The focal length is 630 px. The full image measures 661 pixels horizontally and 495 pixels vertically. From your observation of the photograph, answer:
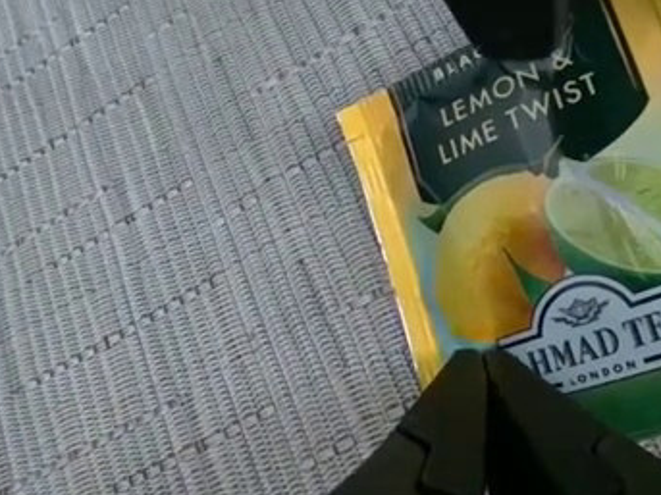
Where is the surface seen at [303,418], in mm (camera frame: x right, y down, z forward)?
(-4, 31, 113)

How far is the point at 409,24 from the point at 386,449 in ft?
0.297

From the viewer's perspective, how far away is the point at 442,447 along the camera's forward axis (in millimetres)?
67

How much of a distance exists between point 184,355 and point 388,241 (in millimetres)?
51

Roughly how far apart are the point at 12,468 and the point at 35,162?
0.069 m

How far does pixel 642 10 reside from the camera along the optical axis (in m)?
0.097

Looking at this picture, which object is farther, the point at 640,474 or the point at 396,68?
the point at 396,68

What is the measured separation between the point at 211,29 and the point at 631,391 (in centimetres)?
11.6

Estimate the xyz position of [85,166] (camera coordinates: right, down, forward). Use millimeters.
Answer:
(-55, -18, 152)

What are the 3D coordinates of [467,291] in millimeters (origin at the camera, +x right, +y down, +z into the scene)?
(22, 7, 100)

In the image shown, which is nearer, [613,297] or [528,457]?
[528,457]

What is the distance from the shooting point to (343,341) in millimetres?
110

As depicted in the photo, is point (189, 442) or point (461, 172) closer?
point (461, 172)

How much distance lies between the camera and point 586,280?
9.2cm

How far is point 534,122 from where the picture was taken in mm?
100

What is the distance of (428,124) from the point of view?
10.9 cm

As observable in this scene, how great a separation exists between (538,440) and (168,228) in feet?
0.312

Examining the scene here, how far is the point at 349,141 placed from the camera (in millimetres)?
116

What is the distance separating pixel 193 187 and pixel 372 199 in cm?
4.6

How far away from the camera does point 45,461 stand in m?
0.138

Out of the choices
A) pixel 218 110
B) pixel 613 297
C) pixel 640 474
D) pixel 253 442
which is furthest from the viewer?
pixel 218 110

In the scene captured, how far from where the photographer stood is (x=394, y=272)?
10.6cm

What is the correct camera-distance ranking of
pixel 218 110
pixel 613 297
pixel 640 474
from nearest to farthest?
pixel 640 474 → pixel 613 297 → pixel 218 110
